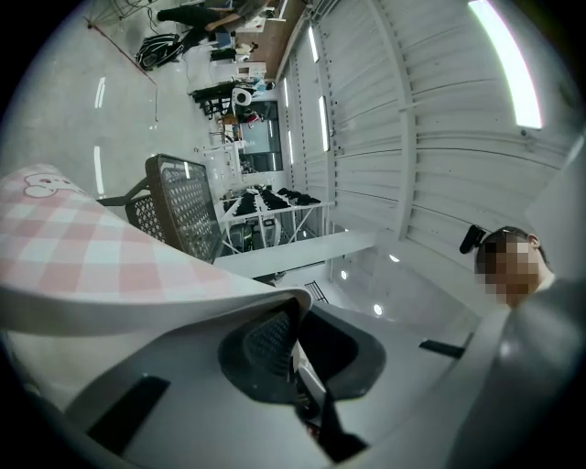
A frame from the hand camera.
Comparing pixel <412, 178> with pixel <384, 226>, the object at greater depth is pixel <384, 226>.
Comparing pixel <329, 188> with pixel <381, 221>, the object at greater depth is pixel <329, 188>.
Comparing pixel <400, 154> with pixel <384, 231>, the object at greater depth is pixel <384, 231>.
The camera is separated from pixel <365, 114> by 5.4ft.
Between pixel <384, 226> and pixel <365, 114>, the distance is 6.1ft.
